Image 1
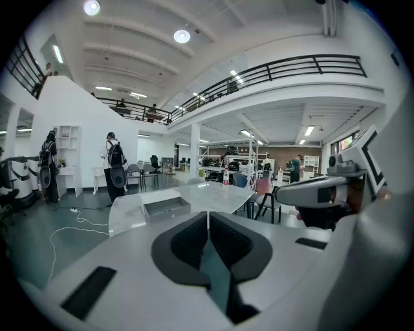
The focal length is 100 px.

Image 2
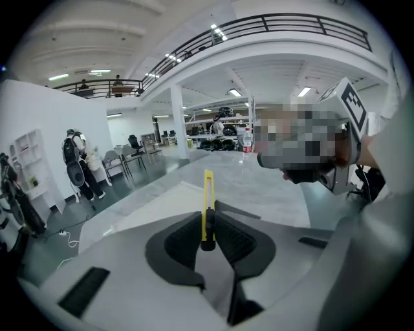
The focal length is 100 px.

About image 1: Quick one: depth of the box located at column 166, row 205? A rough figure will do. Approx. 57 centimetres.
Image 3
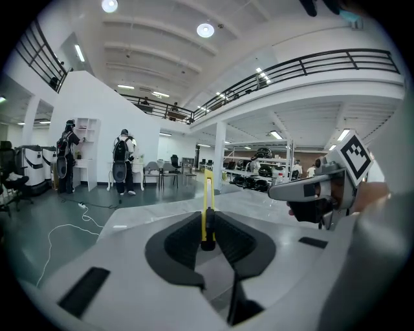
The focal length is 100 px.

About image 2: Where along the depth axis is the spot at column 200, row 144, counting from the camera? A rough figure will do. Approx. 285 centimetres.
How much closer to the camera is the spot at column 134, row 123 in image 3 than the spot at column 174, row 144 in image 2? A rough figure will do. 257 centimetres.
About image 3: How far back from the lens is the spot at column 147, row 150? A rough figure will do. Approx. 267 centimetres.
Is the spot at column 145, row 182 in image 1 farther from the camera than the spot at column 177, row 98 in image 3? No.
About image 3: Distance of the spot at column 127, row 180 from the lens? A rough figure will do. Approx. 201 centimetres.
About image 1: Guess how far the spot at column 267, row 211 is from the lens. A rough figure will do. Approx. 174 centimetres.
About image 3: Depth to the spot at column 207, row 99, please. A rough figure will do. Approx. 514 centimetres.
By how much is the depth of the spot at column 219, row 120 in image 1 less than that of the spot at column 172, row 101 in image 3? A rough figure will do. 226 centimetres.
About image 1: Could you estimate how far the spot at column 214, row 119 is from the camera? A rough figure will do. Approx. 299 centimetres.
